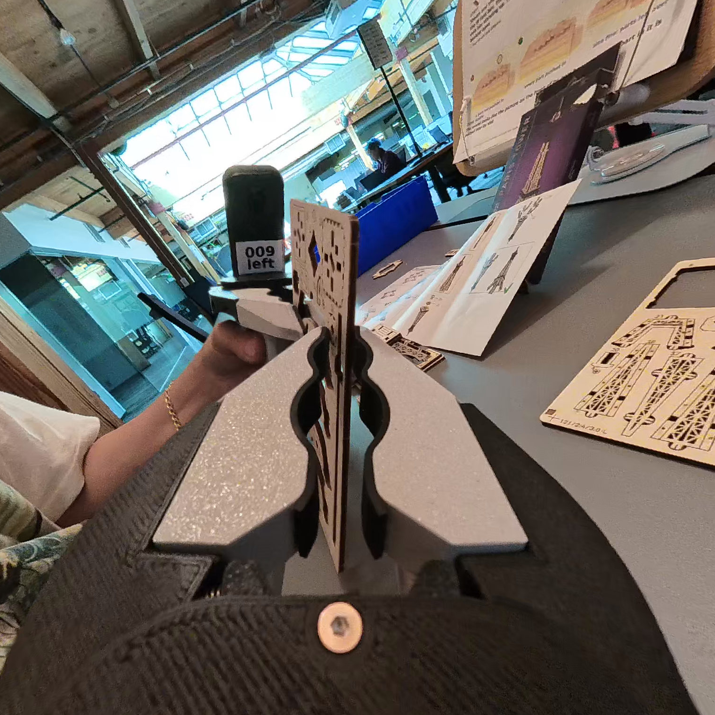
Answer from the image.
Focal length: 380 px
Checking: how far is the open booklet at pixel (x=475, y=283) from the instruction board at pixel (x=573, y=9)?
27.7 centimeters
Which one's further back, point (x=216, y=11) or the open booklet at pixel (x=475, y=283)?
point (x=216, y=11)
In this photo, does the instruction board at pixel (x=573, y=9) lie less than 20 centimeters from the point the shot was taken from? (yes/no)
no
